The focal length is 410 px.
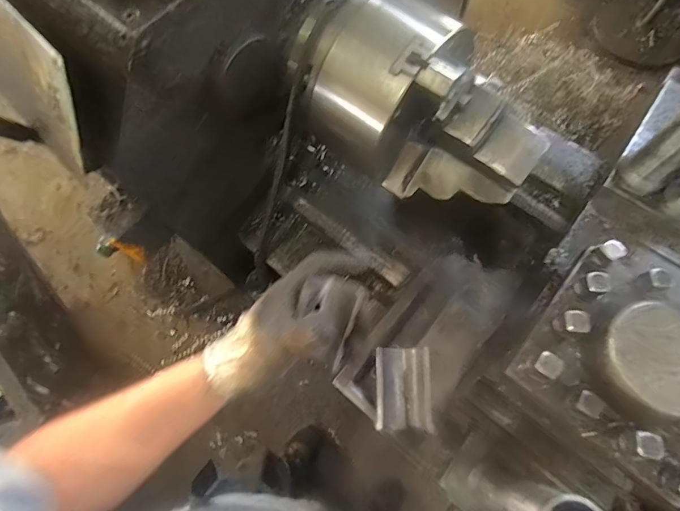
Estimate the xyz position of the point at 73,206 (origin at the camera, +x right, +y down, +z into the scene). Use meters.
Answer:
(-1.010, -0.189, 1.576)

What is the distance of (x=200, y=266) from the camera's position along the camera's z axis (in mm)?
1445

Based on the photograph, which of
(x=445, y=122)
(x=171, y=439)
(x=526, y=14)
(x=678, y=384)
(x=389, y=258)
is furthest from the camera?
(x=526, y=14)

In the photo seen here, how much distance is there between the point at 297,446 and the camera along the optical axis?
1.26 metres

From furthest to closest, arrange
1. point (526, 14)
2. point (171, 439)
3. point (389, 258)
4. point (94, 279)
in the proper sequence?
1. point (526, 14)
2. point (94, 279)
3. point (389, 258)
4. point (171, 439)

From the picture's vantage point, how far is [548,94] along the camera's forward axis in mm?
1176

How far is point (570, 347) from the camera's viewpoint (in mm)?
351

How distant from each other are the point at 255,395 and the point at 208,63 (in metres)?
1.14

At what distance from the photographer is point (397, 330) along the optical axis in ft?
1.79

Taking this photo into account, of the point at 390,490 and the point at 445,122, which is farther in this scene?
the point at 390,490

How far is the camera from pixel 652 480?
1.070ft

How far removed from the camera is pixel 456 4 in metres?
0.82

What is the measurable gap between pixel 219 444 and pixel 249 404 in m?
0.14

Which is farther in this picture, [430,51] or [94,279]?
[94,279]

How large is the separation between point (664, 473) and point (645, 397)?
0.237ft

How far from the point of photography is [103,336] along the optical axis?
4.607ft

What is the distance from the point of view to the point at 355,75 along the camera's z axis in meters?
0.42

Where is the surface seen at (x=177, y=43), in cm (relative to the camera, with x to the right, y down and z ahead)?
(-15.4, -20.2, 38.4)

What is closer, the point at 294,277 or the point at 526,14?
the point at 294,277

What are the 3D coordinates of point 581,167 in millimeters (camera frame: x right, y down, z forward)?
(353, -129, 594)

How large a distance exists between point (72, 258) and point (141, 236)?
3.802 feet

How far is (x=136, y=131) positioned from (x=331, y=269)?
246 millimetres

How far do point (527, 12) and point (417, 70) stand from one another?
1758 millimetres
